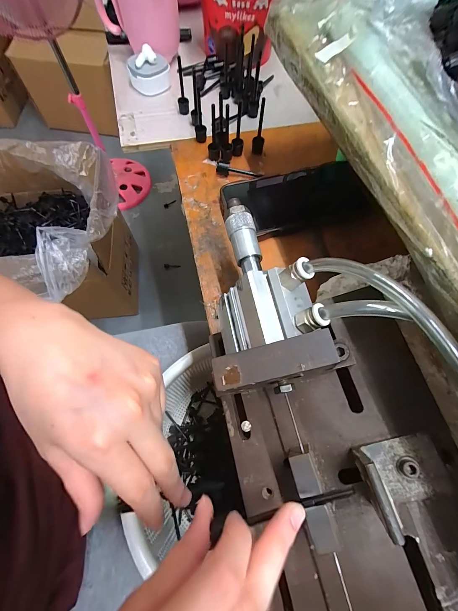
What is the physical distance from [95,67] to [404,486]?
5.037 feet

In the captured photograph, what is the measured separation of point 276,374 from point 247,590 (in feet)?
0.310

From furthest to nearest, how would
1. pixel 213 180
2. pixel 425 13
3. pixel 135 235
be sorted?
pixel 135 235 > pixel 213 180 > pixel 425 13

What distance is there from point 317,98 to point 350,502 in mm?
288

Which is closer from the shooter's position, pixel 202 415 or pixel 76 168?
pixel 202 415

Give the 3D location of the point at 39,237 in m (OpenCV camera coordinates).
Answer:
(-0.378, -0.135, 0.536)

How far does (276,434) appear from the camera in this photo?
0.203 m

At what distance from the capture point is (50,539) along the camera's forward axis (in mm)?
267

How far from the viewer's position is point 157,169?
1.243 metres

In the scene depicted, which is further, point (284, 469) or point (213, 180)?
point (213, 180)

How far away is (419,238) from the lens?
5.68 inches

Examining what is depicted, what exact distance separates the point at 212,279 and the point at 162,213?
3.365 feet

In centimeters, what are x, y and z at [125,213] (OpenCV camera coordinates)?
(-45.8, -40.4, 118.8)

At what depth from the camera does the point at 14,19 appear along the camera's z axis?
688 millimetres

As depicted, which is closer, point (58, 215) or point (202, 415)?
point (202, 415)

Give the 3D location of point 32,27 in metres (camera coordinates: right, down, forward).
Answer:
(-0.505, -0.715, 0.693)

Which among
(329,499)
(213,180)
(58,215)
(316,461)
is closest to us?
(329,499)

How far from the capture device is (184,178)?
334 mm

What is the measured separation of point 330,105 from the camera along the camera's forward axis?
0.635ft

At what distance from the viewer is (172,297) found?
1133 mm

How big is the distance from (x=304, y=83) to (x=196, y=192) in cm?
15.6

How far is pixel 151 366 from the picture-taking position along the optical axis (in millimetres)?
172

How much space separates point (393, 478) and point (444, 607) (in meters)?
0.067
